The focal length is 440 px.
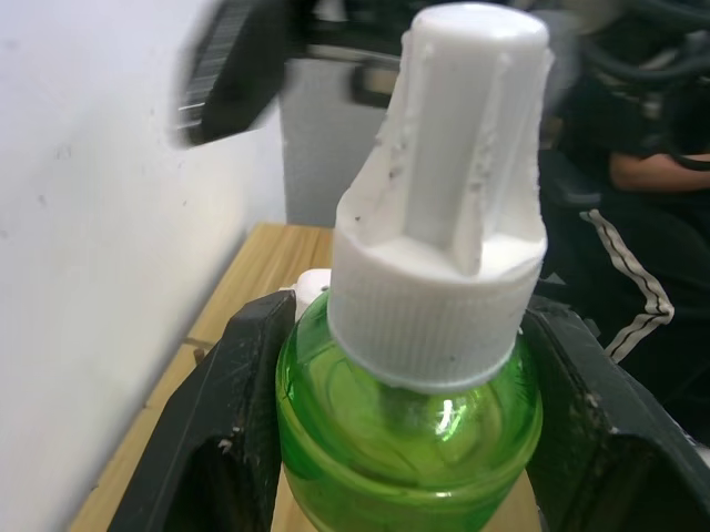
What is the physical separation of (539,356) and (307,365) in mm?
37

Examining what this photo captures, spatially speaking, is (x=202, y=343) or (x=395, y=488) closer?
(x=395, y=488)

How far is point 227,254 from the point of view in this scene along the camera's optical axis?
19.22 inches

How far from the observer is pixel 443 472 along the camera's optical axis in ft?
0.20

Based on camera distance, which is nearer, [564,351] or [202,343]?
[564,351]

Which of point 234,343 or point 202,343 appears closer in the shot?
point 234,343

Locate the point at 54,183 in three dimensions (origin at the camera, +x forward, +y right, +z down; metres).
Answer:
(0.248, -0.172, -0.047)

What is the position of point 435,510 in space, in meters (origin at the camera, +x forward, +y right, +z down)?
(0.062, 0.012, 0.036)

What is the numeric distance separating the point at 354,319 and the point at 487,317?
0.02 meters

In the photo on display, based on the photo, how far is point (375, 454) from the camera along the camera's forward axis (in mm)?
62

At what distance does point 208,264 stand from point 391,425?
1.347ft

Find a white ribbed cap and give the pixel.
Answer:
(454, 188)

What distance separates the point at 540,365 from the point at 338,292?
0.115 feet

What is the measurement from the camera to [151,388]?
348 mm

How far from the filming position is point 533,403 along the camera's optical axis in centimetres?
6.7

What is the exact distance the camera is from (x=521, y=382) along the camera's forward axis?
0.221 ft

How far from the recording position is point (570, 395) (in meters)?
0.06

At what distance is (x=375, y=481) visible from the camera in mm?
61
